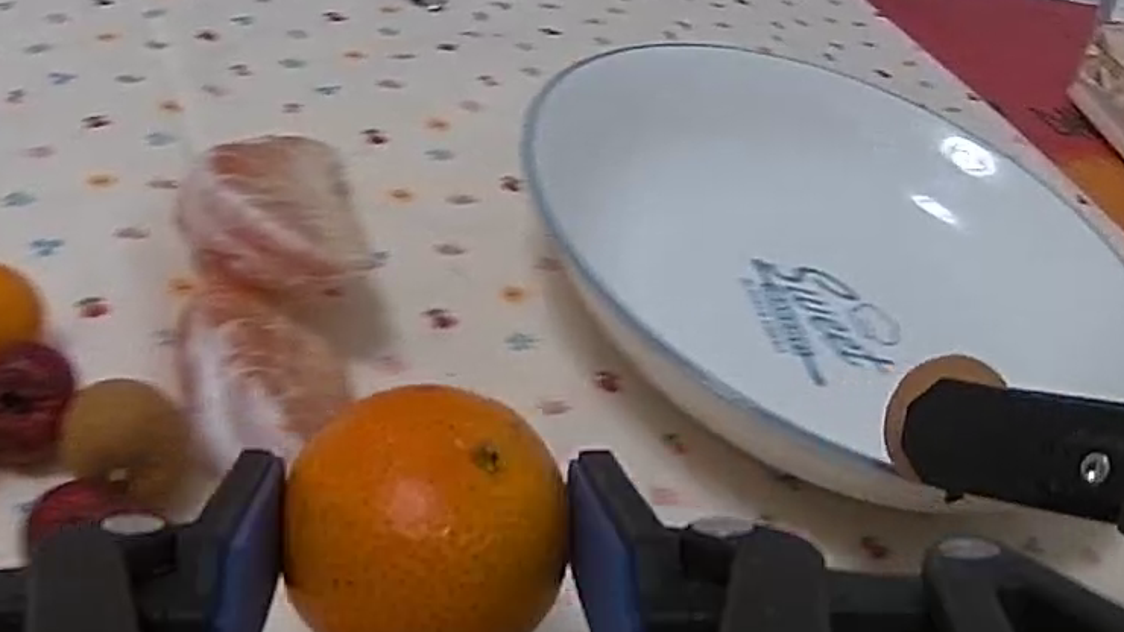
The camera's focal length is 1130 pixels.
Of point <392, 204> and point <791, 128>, point <791, 128> is higher.
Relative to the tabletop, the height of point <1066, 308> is 0.022 m.
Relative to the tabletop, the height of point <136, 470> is 0.016 m.
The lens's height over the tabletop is 0.183 m.
